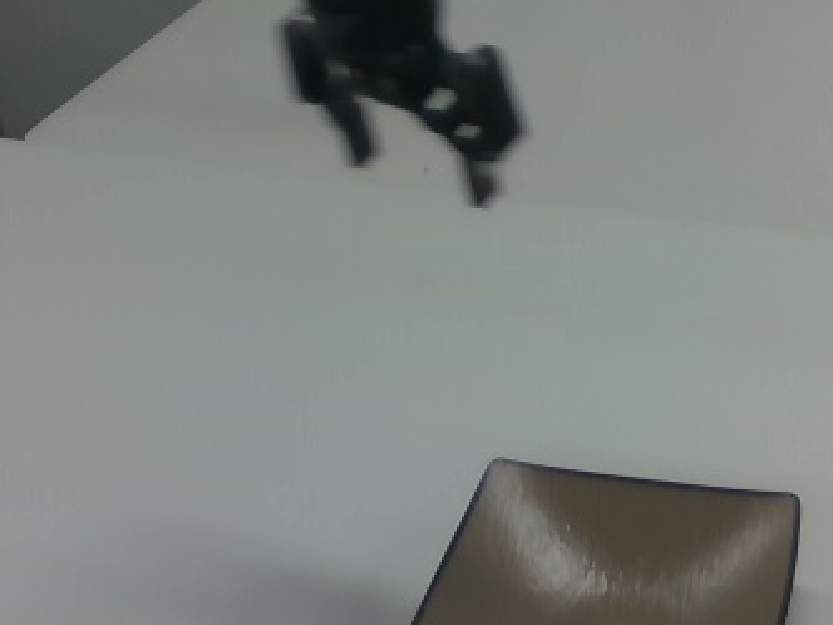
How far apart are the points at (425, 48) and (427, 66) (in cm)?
1.0
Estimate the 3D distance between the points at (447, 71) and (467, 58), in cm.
1.5
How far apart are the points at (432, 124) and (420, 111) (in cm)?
1.0
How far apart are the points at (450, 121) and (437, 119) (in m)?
0.008
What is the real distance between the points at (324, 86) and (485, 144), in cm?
12.8
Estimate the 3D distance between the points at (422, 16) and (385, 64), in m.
0.046
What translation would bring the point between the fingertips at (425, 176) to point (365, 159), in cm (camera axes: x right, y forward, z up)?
-3.6, 2.3, 1.2
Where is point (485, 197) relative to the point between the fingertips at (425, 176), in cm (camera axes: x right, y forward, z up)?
3.3, -4.0, -1.4
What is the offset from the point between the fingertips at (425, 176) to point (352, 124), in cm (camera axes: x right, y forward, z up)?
-4.3, 0.4, 3.2
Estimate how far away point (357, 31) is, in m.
0.791
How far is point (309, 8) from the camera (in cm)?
80.1
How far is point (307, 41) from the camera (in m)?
0.875
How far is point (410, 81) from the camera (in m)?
0.829
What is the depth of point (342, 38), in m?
0.799
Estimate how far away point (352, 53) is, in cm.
80.3
